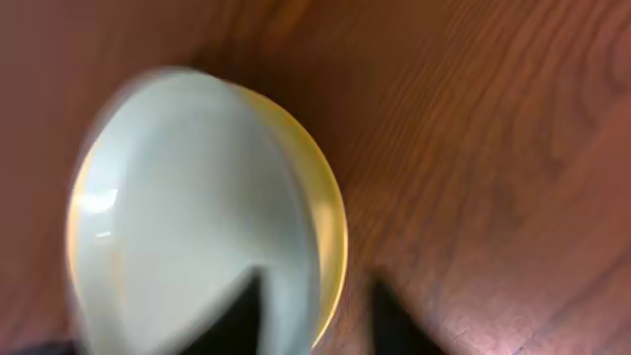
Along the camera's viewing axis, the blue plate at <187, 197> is 21.9 centimeters out.
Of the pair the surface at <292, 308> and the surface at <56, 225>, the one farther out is the surface at <56, 225>.
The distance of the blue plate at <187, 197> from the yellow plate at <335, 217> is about 10.5 centimeters.
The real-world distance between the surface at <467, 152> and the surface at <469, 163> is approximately 0.6 centimeters.
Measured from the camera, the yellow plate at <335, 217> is 18.6 centimeters away.
